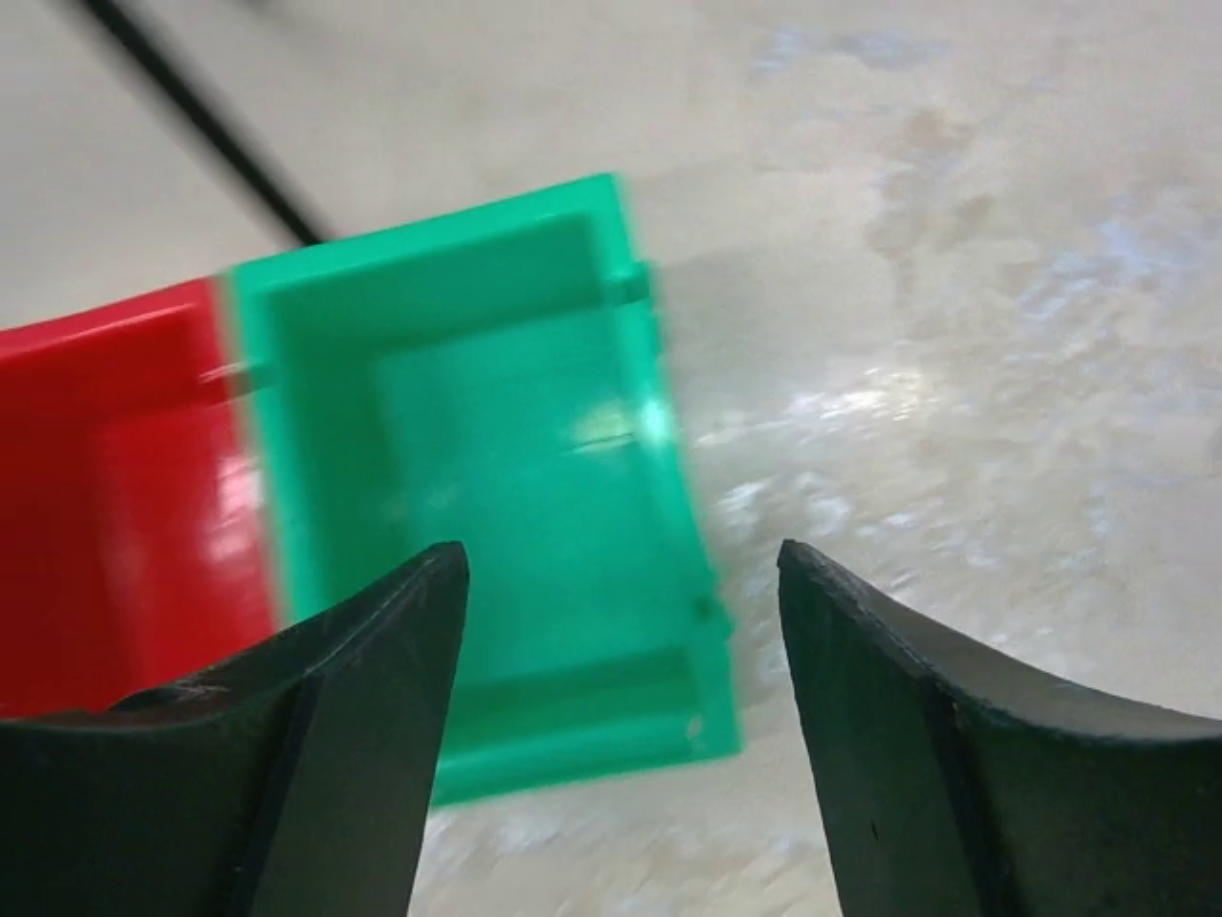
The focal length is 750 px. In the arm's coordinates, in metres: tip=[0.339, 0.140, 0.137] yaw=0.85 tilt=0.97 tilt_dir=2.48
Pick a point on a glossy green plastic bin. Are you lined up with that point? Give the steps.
Glossy green plastic bin: at (455, 371)
Where the gripper would land if lowered straight down: (658, 551)
Error right in the picture ≈ -0.077 m
Error up in the picture ≈ 0.068 m
Picture right, in the arm's axes = (cos(yaw), sin(yaw)) = (cos(0.85), sin(0.85)) = (0.660, 0.751)
Picture up, in the arm's axes = (-sin(yaw), cos(yaw)) = (-0.751, 0.660)
Move = error right * picture right + error up * picture up = -0.077 * (0.660, 0.751) + 0.068 * (-0.751, 0.660) = (-0.102, -0.013) m
Target = tip + move = (0.339, 0.140) + (-0.102, -0.013) = (0.237, 0.127) m
Distance to move = sqrt((-0.102)^2 + (-0.013)^2) = 0.103 m
Lined up (within 0.02 m)? 0.103 >= 0.02, so no
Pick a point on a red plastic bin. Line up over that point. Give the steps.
Red plastic bin: at (134, 558)
Where the gripper would land if lowered straight down: (658, 551)
Error right in the picture ≈ -0.210 m
Error up in the picture ≈ -0.003 m
Picture right, in the arm's axes = (cos(yaw), sin(yaw)) = (cos(0.85), sin(0.85)) = (0.660, 0.751)
Picture up, in the arm's axes = (-sin(yaw), cos(yaw)) = (-0.751, 0.660)
Move = error right * picture right + error up * picture up = -0.210 * (0.660, 0.751) + (-0.003) * (-0.751, 0.660) = (-0.136, -0.160) m
Target = tip + move = (0.339, 0.140) + (-0.136, -0.160) = (0.203, -0.020) m
Distance to move = sqrt((-0.136)^2 + (-0.160)^2) = 0.210 m
Lined up before moving (within 0.02 m)? 0.210 >= 0.02, so no
